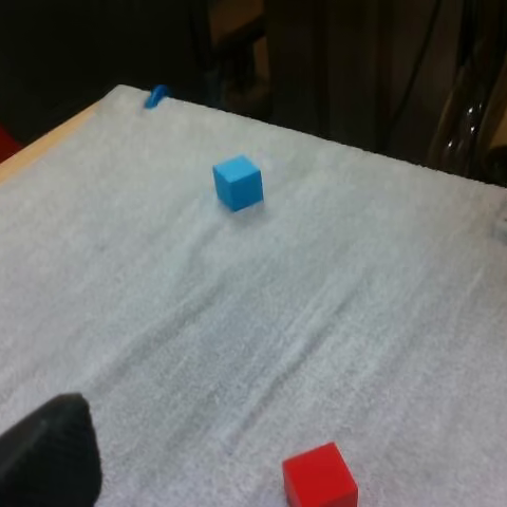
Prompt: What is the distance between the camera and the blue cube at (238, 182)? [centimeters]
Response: From the viewpoint of this photo, the blue cube at (238, 182) is 57 centimeters away.

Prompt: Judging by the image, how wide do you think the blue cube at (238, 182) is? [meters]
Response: The physical width of the blue cube at (238, 182) comes out to 0.05 meters.

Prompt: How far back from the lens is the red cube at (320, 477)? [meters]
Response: The red cube at (320, 477) has a depth from the camera of 0.34 meters.

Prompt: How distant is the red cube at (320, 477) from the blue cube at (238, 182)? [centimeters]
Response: Taking depth into account, the blue cube at (238, 182) and the red cube at (320, 477) are 30 centimeters apart.

